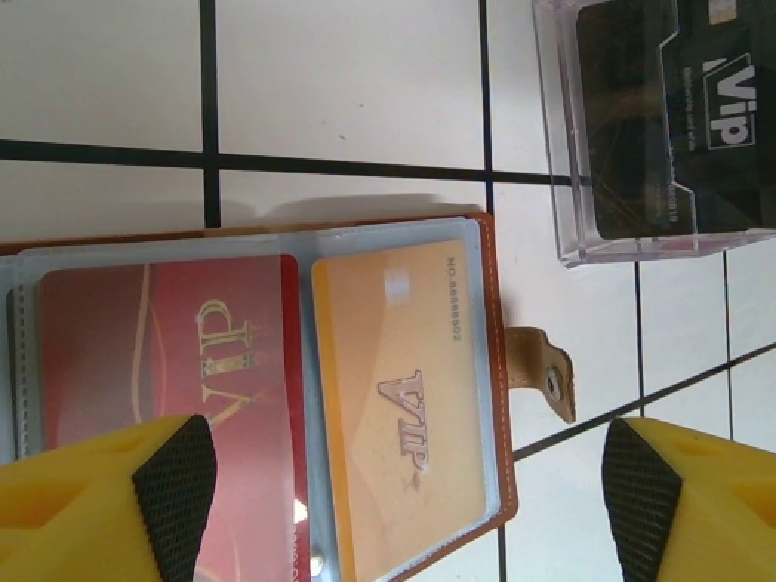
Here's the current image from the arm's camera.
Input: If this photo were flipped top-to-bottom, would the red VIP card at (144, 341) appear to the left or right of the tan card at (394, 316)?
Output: left
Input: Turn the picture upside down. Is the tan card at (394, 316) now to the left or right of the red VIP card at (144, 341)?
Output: left
